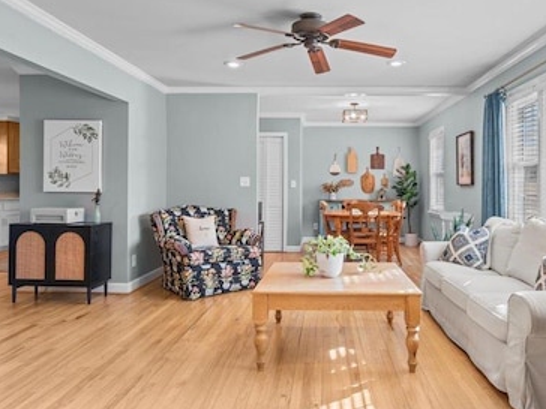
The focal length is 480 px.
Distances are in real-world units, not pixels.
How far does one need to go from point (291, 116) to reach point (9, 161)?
521cm

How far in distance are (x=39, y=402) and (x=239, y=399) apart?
108 cm

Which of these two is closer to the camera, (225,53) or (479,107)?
(225,53)

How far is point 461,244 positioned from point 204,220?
2.94 m

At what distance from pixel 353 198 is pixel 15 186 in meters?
6.50

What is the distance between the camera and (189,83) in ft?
19.4

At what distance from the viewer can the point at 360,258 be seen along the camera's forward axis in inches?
155

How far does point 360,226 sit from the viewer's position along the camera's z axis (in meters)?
7.26

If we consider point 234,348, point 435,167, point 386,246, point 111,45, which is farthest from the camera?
point 435,167

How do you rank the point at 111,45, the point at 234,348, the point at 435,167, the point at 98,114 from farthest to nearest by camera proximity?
1. the point at 435,167
2. the point at 98,114
3. the point at 111,45
4. the point at 234,348

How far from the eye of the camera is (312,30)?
3.35 m

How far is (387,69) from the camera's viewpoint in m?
5.01

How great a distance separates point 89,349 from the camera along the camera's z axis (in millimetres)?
3626

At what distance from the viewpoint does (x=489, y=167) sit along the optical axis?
15.8 feet

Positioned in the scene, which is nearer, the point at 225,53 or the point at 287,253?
the point at 225,53

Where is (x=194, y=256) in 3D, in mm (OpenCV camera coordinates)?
(-797, 534, 5100)

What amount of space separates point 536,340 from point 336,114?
6.53 meters

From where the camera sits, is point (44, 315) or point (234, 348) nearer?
point (234, 348)

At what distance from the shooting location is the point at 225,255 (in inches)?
210

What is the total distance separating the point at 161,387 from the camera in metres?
2.92

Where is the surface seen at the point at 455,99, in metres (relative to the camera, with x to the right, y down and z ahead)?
(2.62, -1.51, 6.54)

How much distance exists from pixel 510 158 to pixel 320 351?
282 centimetres

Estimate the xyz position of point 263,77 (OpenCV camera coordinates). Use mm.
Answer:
(-98, -1476, 5457)
